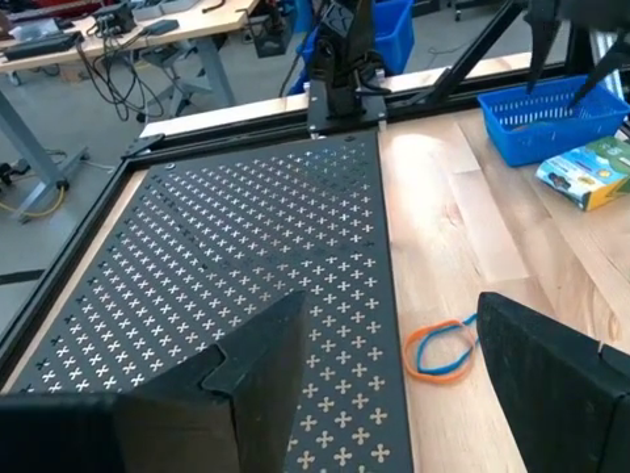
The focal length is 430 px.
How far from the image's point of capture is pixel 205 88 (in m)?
2.998

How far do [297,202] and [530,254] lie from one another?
0.947 feet

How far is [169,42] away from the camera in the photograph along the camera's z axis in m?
1.751

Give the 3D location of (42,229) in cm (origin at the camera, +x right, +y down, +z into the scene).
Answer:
(-141.1, -3.7, 235.4)

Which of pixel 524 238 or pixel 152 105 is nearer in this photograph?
pixel 524 238

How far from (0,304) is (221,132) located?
176.6 centimetres

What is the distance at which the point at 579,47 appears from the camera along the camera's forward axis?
1.887 feet

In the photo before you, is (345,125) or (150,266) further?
(345,125)

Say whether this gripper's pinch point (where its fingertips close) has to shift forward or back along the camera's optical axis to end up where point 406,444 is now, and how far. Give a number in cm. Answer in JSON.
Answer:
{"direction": "forward", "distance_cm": 18.8}

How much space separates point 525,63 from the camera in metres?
0.712

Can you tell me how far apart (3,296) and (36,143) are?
0.991 meters

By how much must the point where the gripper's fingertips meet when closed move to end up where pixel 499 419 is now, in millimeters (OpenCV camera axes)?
(114, 114, 189)

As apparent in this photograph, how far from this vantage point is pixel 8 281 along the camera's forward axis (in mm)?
2082

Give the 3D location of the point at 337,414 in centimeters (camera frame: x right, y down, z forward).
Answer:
(1.9, 13.9, 33.1)

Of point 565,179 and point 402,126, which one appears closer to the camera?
point 565,179

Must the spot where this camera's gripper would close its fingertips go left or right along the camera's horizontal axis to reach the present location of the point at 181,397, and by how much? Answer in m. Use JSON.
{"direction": "left", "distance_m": 0.039}

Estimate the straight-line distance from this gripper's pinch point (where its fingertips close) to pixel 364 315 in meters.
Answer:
0.293

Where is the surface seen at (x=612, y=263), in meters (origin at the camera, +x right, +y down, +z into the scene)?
(0.280, 0.025, 0.371)

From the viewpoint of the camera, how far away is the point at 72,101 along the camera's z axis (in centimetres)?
382.7

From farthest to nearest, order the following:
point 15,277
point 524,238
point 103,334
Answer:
1. point 15,277
2. point 103,334
3. point 524,238

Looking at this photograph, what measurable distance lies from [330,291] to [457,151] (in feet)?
0.927

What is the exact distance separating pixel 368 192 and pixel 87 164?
2.747 meters

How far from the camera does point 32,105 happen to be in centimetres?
400.6

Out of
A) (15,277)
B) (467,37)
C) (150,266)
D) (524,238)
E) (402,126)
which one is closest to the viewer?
(524,238)

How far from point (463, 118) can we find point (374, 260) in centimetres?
31.7

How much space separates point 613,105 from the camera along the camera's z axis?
0.483m

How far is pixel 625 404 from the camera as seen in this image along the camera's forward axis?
52mm
